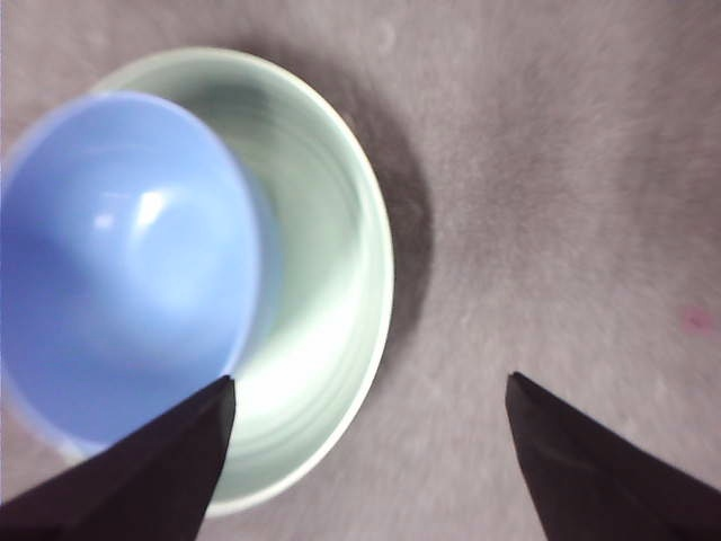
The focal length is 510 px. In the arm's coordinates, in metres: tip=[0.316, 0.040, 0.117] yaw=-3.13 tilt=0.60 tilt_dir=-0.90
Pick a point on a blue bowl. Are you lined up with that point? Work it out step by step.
Blue bowl: at (141, 267)
Spot straight below the gripper: (457, 361)
Gap right in the picture ≈ -0.163 m
Gap up in the picture ≈ 0.042 m
Picture right, in the arm's axes = (cos(yaw), sin(yaw)) = (cos(-3.13), sin(-3.13)) = (-1.000, -0.012)
Picture up, in the arm's axes = (-sin(yaw), cos(yaw)) = (0.012, -1.000)
Move = gap right × picture right + gap up × picture up = -0.163 × (-1.000, -0.012) + 0.042 × (0.012, -1.000) = (0.164, -0.040) m
Goal = tip + move = (0.316, 0.040) + (0.164, -0.040) = (0.480, 0.000) m
Distance to move = √(0.164² + (-0.040)²) = 0.169 m
Lined up (within 0.02 m)? 0.169 ≥ 0.02, so no
